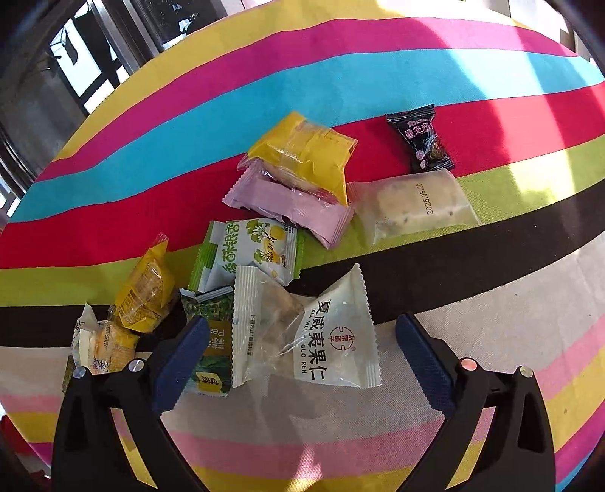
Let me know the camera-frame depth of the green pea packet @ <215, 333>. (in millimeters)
around 125 mm

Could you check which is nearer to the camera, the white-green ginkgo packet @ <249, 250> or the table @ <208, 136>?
the white-green ginkgo packet

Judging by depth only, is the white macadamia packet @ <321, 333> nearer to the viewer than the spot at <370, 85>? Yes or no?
yes

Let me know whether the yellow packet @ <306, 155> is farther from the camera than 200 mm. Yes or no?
no

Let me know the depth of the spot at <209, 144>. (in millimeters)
around 177 mm

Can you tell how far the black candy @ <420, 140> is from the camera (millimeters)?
around 135 mm

